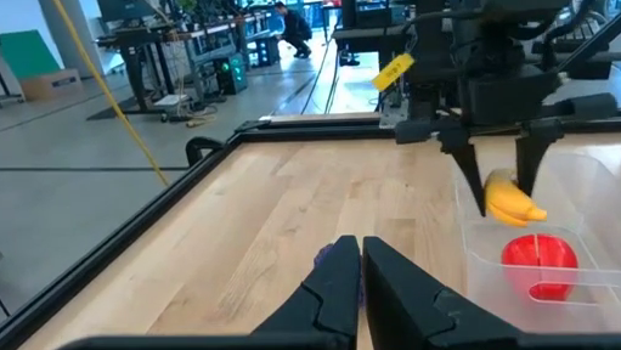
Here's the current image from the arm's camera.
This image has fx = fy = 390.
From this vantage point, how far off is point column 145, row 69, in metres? 4.893
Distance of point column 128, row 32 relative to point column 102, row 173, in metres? 1.493
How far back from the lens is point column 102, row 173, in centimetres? 319.3
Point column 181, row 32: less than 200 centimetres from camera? nope
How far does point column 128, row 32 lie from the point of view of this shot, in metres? 3.840
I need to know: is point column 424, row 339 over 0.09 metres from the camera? nope
